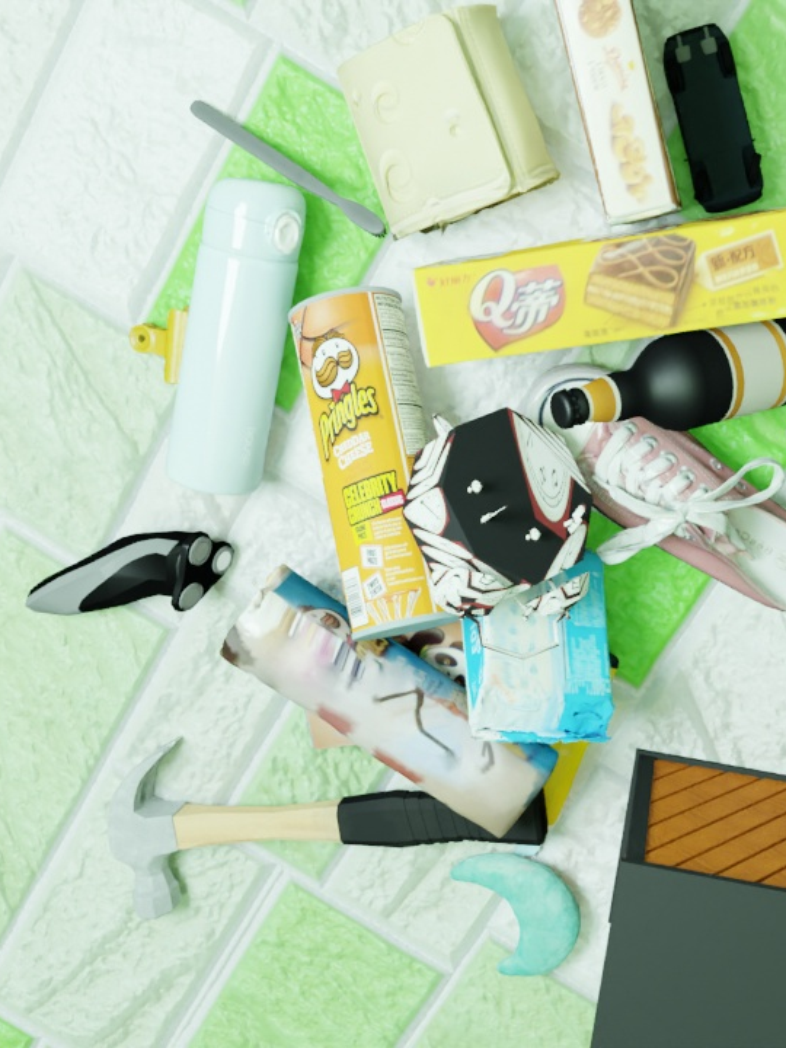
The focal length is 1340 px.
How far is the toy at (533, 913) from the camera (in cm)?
98.0
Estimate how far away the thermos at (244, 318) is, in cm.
88.9
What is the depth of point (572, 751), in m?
0.945
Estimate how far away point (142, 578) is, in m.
0.923
